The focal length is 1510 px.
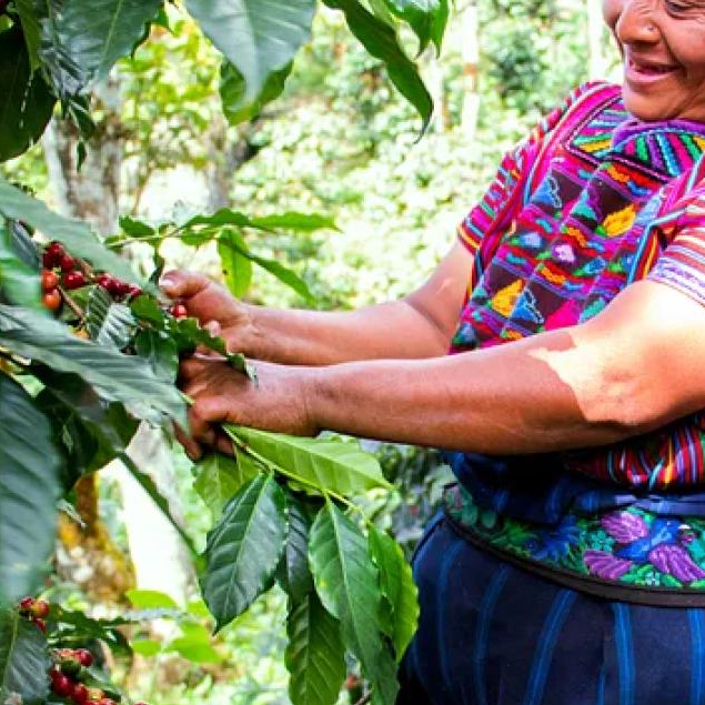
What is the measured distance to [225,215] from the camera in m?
1.50

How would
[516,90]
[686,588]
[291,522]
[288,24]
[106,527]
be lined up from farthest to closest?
1. [516,90]
2. [106,527]
3. [686,588]
4. [291,522]
5. [288,24]

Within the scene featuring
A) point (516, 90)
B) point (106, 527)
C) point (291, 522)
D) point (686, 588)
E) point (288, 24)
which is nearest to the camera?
point (288, 24)

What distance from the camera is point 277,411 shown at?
60.5 inches

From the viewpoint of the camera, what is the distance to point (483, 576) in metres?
1.85

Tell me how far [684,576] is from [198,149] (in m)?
6.59

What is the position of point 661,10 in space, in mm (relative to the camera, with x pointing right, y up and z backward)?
(352, 389, -1732)

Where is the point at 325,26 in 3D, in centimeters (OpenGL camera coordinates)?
(-18, 236, -1122)

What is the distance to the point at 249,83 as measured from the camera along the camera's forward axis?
966 millimetres

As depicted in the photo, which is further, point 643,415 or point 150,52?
point 150,52

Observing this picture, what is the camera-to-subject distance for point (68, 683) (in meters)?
1.43

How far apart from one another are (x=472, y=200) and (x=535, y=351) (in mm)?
7805

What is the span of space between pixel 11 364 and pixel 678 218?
2.78 feet

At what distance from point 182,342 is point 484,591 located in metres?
0.57

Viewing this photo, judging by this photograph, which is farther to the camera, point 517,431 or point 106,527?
point 106,527

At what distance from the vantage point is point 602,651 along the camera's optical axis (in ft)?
5.63

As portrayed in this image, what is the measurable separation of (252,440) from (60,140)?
11.7 ft

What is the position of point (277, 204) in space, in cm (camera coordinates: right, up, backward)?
(-53, 105, -1103)

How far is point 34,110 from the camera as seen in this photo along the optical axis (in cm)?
155

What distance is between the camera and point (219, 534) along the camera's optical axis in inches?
52.6

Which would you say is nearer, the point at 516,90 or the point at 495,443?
the point at 495,443

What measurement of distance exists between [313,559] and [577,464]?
466 millimetres

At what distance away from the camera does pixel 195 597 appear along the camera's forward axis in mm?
5511
